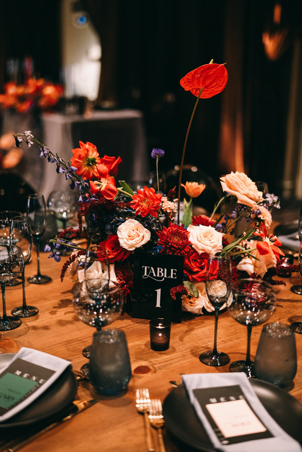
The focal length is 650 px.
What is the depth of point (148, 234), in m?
1.339
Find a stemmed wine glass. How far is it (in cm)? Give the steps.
Position in the image: (97, 294)
Edges: (87, 374), (99, 246)
Size in the image = √((99 − 87)² + (374 − 246)²) = 129 px
True size ≈ 23.2 cm
Depth = focal length × true size / size in the image = 650 × 23.2 / 129 = 116.9 cm
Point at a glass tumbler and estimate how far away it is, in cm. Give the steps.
Position in the image: (109, 362)
Edges: (109, 329), (109, 394)
Size in the image = 394 − 329 = 65 px
True size ≈ 10.9 cm
Depth = focal length × true size / size in the image = 650 × 10.9 / 65 = 109.0 cm
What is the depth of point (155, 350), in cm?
125.1
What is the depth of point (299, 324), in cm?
136.0
